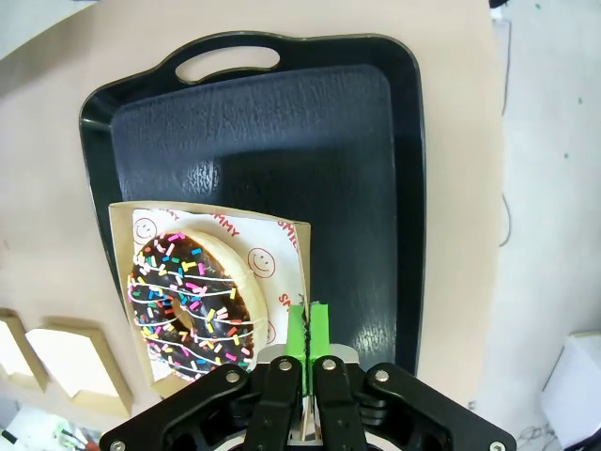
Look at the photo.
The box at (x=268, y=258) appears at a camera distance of 6.3 inches.
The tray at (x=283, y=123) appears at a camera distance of 10.3 inches.
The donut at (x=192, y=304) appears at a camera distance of 6.3 inches.
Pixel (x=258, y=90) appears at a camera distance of 10.0 inches.
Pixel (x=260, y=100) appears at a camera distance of 10.1 inches.
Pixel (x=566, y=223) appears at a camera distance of 44.2 inches.
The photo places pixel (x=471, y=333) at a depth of 12.5 inches.
